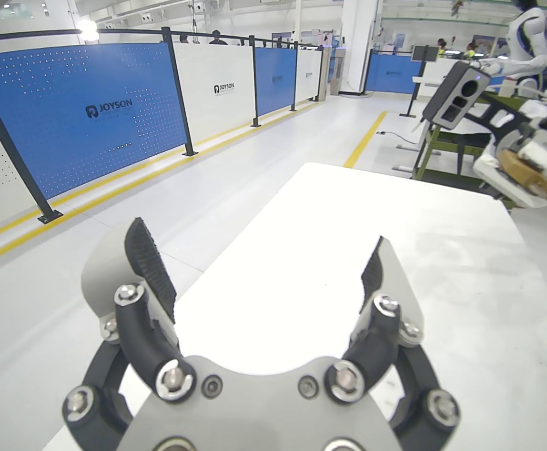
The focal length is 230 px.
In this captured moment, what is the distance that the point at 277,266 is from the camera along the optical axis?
1.392 feet

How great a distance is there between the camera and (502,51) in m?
4.282

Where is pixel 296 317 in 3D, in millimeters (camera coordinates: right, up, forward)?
(35, -139, 341)

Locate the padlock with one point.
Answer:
(526, 175)

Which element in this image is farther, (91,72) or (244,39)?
(244,39)

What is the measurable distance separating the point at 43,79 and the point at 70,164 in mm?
568

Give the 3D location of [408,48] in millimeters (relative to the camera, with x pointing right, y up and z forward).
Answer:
(2984, 3918, 4878)

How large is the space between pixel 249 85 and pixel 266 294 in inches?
137.60

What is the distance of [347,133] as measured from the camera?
3.330 meters

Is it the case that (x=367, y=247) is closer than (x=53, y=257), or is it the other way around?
(x=367, y=247)

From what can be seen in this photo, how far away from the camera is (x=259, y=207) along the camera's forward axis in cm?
176.1

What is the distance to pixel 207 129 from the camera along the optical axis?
107.59 inches

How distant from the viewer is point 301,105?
190.47 inches

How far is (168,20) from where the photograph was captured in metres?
4.660

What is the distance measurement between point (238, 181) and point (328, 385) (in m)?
2.106

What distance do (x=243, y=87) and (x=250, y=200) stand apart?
209.3cm

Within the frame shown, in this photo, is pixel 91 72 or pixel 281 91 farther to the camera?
pixel 281 91

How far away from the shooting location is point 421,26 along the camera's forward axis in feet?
15.081
